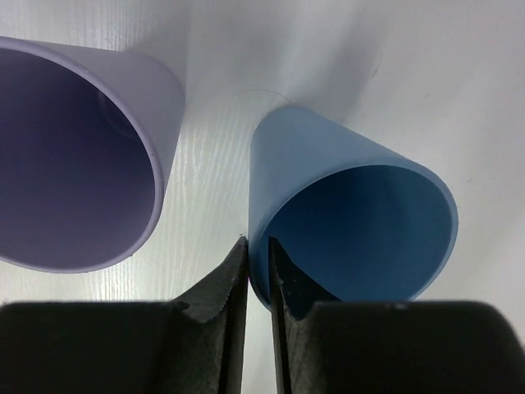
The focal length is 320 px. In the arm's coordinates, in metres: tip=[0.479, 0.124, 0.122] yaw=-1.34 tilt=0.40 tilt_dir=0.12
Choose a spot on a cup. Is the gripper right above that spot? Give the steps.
Cup: pixel (92, 116)
Spot straight below the gripper: (256, 242)
Gap right in the image ≈ -0.103 m
Gap up in the image ≈ 0.040 m
Image right, in the arm's axes = (cos(yaw), sin(yaw)) = (cos(-1.34), sin(-1.34)) = (0.229, -0.973)
Image up, in the arm's axes = (-sin(yaw), cos(yaw)) = (0.973, 0.229)
Move = gap right × image right + gap up × image up = -0.103 × (0.229, -0.973) + 0.040 × (0.973, 0.229) = (0.015, 0.109) m
Target = tip + move = (0.479, 0.124) + (0.015, 0.109) = (0.494, 0.233) m
Distance to move = √(0.015² + 0.109²) = 0.110 m
Lined up (within 0.02 m)? 0.110 ≥ 0.02, so no
